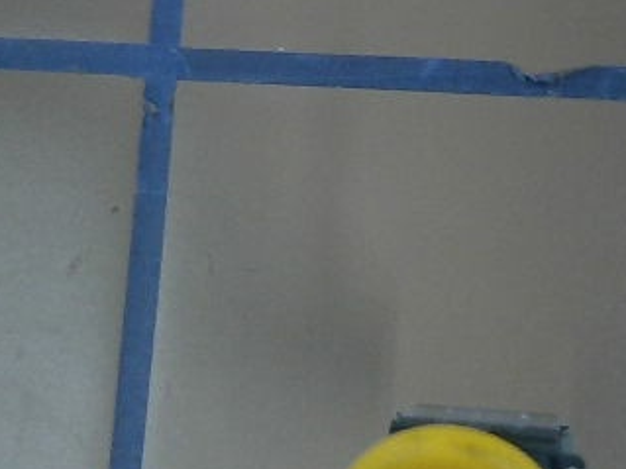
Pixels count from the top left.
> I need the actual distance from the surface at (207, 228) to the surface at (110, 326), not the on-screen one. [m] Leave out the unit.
0.04
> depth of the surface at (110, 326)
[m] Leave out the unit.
0.28
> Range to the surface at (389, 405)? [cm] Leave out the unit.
27
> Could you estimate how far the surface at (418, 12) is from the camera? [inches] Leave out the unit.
10
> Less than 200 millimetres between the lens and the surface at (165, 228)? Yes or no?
No.
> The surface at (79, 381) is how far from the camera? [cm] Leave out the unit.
28
